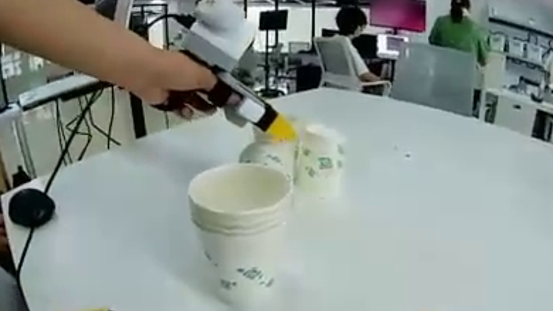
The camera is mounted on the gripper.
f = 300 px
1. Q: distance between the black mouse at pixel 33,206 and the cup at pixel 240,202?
~12.6 inches.
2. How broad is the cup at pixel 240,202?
~2.3 inches.
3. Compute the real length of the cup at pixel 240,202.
~4.4 inches.
